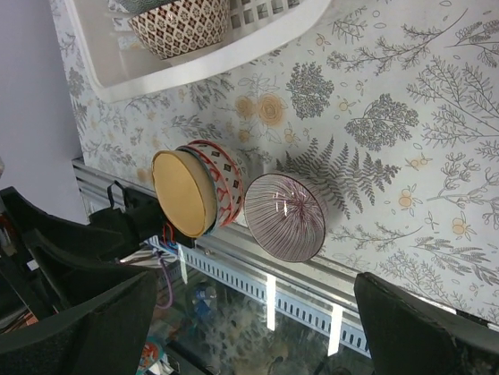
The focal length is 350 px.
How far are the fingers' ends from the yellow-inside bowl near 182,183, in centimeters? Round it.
30
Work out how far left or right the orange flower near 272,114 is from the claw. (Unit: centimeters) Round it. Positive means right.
2
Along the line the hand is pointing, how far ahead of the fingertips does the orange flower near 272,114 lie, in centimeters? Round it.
30
